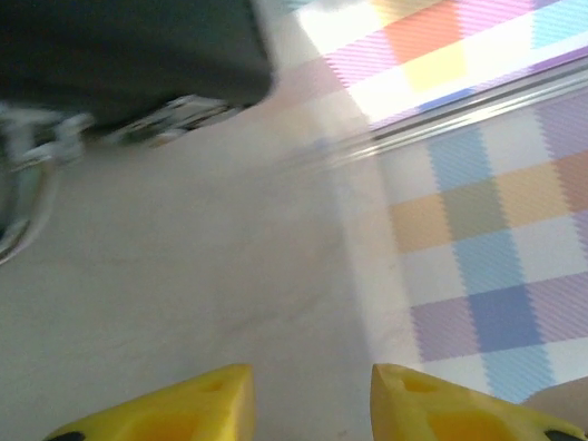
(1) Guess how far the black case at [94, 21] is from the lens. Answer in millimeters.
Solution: Close to 99 mm.
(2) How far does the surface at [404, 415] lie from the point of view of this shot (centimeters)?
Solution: About 6.7 cm from the camera.
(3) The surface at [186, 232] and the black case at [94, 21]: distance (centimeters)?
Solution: Best guess: 12.2 cm.
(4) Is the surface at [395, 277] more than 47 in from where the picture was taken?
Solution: no
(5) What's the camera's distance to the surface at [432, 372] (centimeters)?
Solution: It's 66.5 cm away.
